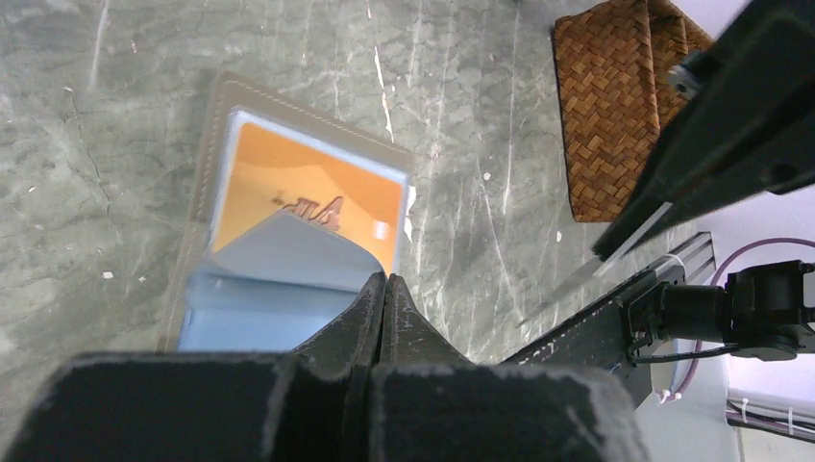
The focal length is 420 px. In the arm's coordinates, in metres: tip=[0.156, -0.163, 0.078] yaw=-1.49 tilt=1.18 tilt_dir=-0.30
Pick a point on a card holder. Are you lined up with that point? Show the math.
Card holder: at (288, 260)
Where the gripper would land if it went straight down: (304, 284)
Offset right in the picture: about -0.007 m
Offset up in the picture: about 0.011 m
Picture right, in the arm's axes = (cos(yaw), sin(yaw)) = (cos(-1.49), sin(-1.49)) = (0.081, -0.997)
Picture up, in the arm's axes = (-sin(yaw), cos(yaw)) = (0.997, 0.081)
Move = offset right * picture right + offset up * picture up = -0.007 * (0.081, -0.997) + 0.011 * (0.997, 0.081) = (0.010, 0.008) m
Goal = tip + move = (0.156, -0.163) + (0.010, 0.008) = (0.166, -0.155) m
Length of the move = sqrt(0.010^2 + 0.008^2) = 0.013 m
Lined up (within 0.02 m)? 0.013 < 0.02, so yes
